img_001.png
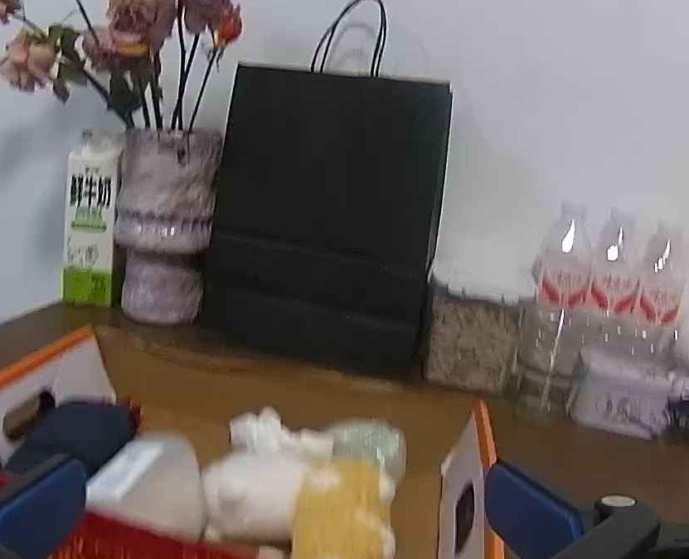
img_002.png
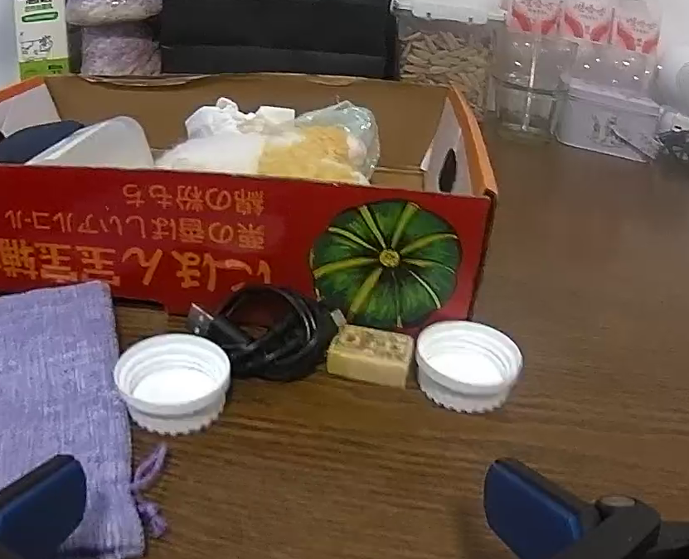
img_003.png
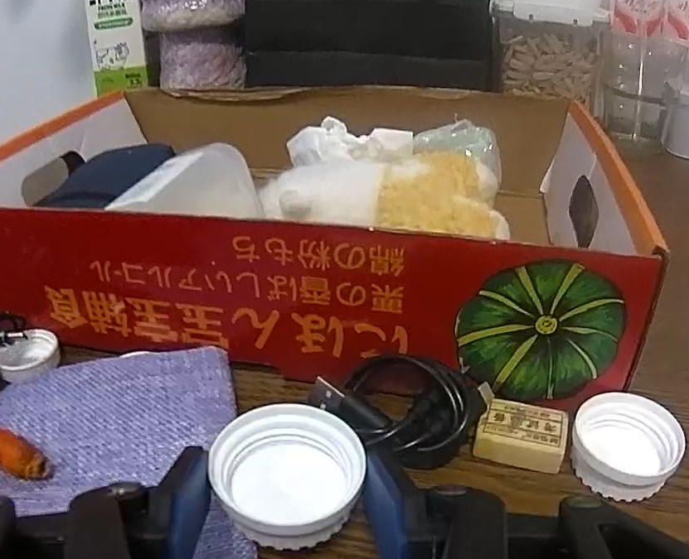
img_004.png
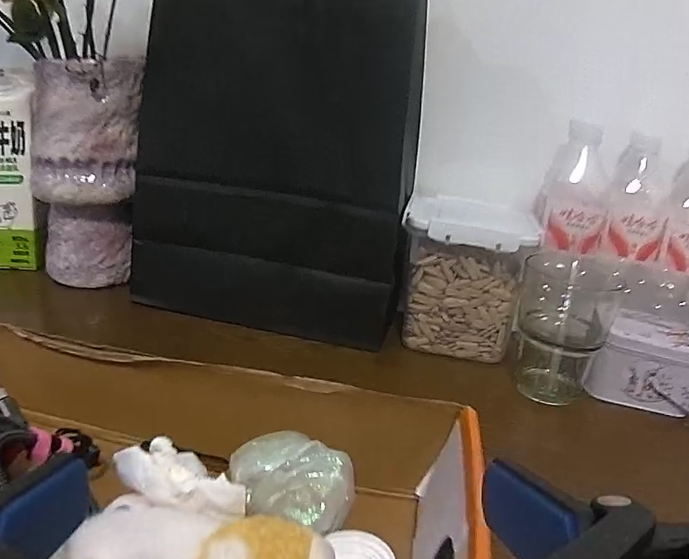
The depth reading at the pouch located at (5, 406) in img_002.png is 8in.
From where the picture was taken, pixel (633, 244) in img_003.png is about 8in away.
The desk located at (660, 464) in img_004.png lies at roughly 16in from the camera.
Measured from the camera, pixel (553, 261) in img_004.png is 21in away.
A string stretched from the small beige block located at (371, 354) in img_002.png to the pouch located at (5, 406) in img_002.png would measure 6in.
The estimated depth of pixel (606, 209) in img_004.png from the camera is 22in.
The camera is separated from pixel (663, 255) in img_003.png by 7in.
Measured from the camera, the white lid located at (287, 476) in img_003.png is 5in away.
